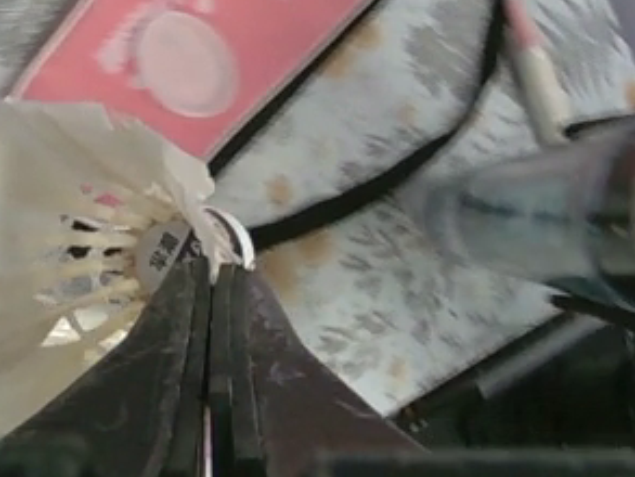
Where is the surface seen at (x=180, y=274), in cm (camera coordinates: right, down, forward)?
(-1.9, 0.5, 13.1)

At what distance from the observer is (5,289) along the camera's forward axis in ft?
0.51

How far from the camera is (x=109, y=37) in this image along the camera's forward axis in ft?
1.66

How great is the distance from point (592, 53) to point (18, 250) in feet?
2.49

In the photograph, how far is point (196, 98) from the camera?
53.3 cm

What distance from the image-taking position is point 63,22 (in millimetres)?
496

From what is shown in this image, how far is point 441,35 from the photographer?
0.71 metres

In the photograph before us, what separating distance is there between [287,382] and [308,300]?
481 mm

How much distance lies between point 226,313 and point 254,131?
459 mm

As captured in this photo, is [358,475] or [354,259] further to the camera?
[354,259]

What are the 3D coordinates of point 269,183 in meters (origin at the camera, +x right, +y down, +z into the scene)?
(-0.030, -0.035, 0.575)

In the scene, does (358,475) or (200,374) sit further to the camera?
(200,374)

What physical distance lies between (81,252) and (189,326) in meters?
0.05

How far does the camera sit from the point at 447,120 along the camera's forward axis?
0.69 meters

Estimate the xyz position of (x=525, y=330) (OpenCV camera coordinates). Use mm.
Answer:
(147, 65, 691)

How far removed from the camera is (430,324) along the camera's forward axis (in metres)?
0.64

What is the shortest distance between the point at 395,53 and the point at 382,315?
0.20m

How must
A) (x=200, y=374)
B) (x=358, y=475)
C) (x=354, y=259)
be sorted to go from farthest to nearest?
(x=354, y=259) > (x=200, y=374) > (x=358, y=475)

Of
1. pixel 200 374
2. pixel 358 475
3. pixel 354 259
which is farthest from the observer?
pixel 354 259

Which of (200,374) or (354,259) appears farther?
(354,259)

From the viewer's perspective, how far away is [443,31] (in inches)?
28.21

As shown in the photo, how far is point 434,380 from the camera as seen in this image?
2.051 ft

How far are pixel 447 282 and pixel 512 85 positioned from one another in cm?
19.3
